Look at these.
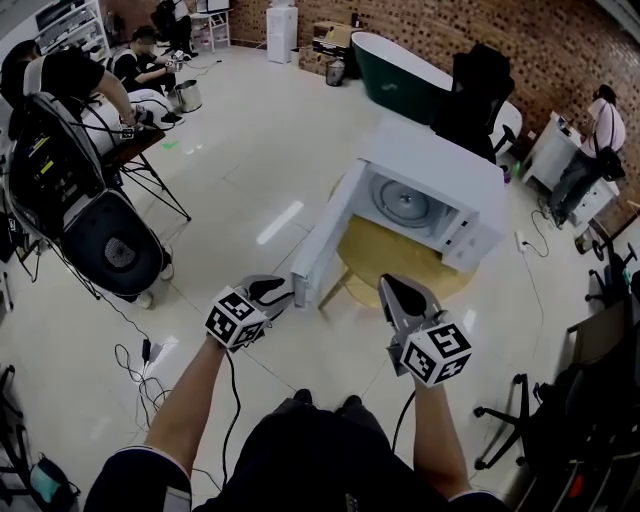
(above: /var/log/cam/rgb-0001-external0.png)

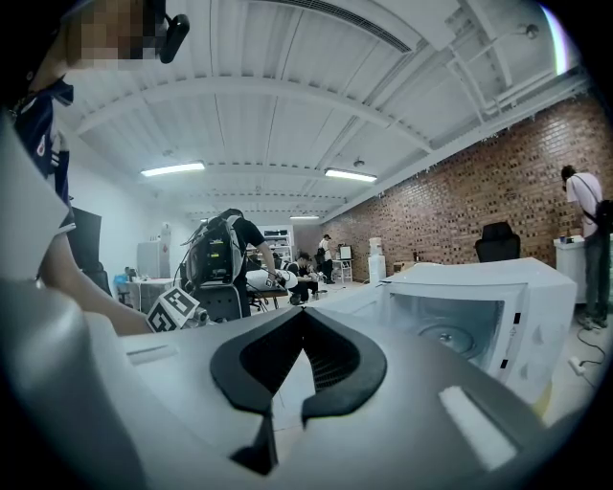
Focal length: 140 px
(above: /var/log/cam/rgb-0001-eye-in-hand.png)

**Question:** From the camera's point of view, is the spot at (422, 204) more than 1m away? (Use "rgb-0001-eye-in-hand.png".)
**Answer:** yes

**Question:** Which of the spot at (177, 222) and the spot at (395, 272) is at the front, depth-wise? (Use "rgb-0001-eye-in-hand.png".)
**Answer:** the spot at (395, 272)

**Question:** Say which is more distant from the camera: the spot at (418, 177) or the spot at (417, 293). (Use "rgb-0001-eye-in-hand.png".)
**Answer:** the spot at (418, 177)

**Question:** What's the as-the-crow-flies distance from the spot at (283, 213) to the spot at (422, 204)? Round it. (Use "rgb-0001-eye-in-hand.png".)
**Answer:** 4.1m

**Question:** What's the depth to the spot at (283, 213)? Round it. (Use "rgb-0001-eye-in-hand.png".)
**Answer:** 5.0m

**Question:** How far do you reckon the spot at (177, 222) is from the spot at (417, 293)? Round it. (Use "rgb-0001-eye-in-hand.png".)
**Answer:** 5.6m

